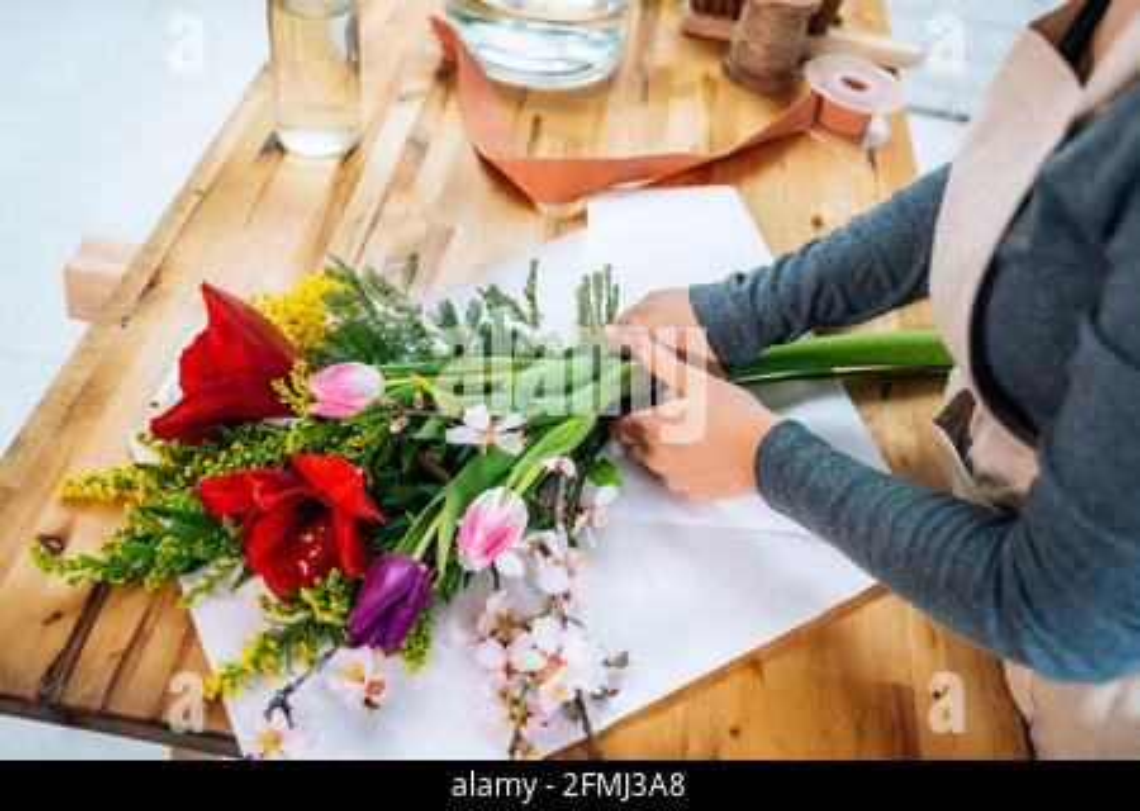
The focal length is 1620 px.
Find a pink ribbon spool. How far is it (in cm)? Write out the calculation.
Pixel: (849, 92)
Edges: (806, 72), (895, 110)
Size in pixels = √((895 − 806)² + (110 − 72)²) = 97 px
Real size ≈ 7.5 cm
Depth = focal length × real size ÷ size in pixels = 1620 × 7.5 ÷ 97 = 125.3 cm
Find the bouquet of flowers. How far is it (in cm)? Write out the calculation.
Pixel: (399, 487)
Edges: (34, 548), (946, 358)
Size in pixels = √((946 − 34)² + (548 − 358)²) = 932 px
Real size ≈ 51.3 cm
Depth = focal length × real size ÷ size in pixels = 1620 × 51.3 ÷ 932 = 89.2 cm
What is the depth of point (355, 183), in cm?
113.7
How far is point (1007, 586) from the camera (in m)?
0.803
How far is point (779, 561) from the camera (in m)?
0.945
